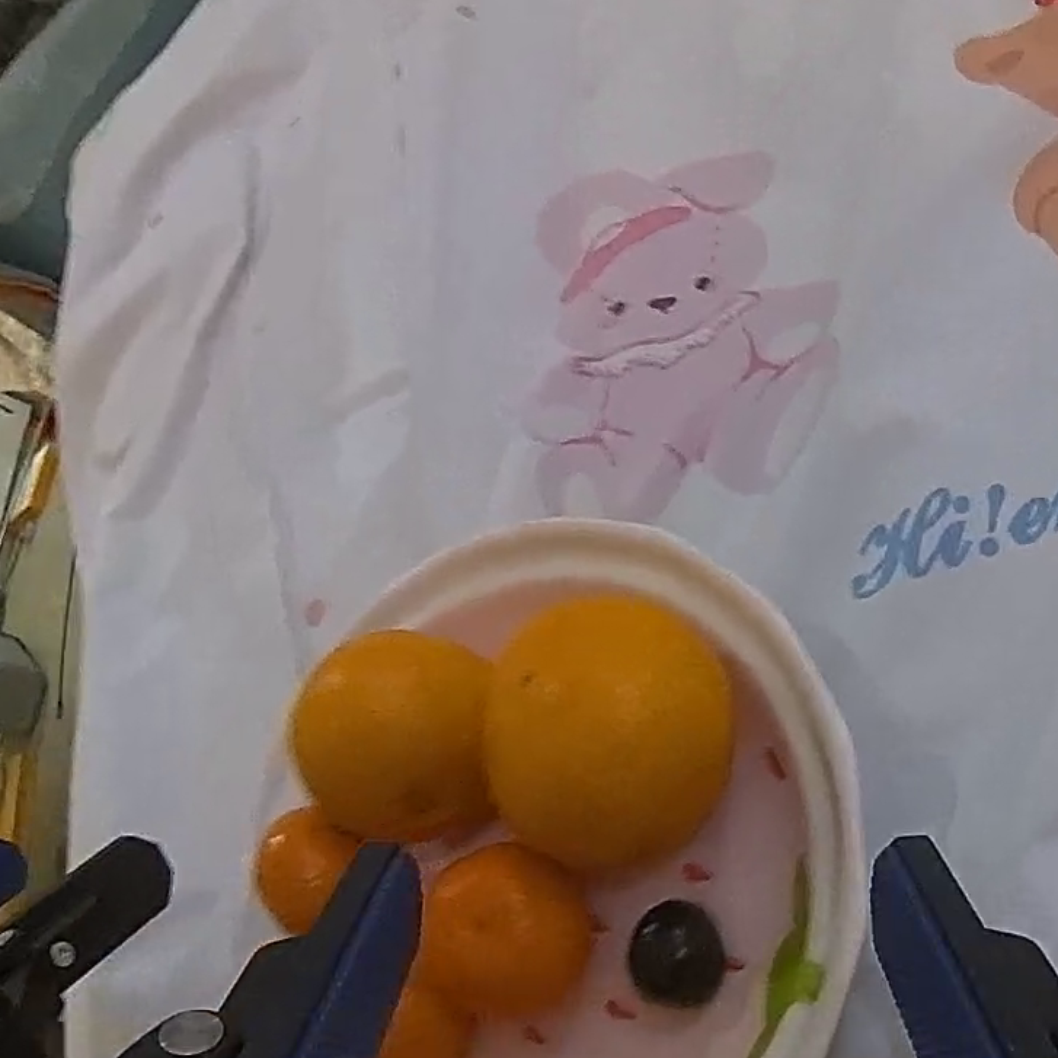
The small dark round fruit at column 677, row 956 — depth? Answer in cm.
about 20.0cm
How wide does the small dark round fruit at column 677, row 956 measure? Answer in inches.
about 0.9in
